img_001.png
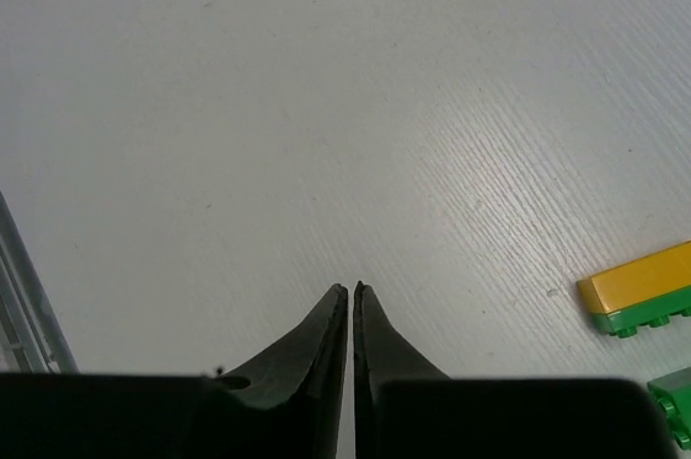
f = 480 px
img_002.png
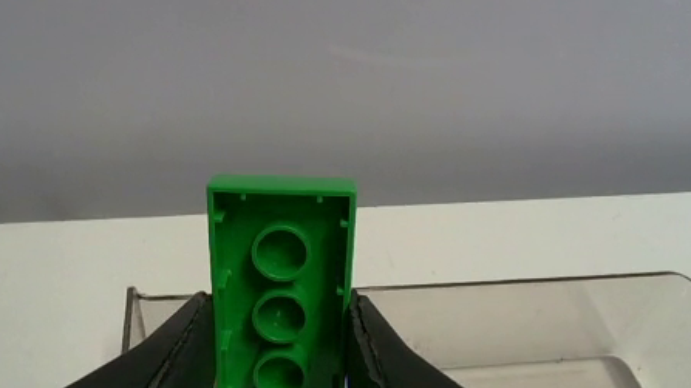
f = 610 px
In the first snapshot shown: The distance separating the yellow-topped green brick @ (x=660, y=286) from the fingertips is 16.7 cm.
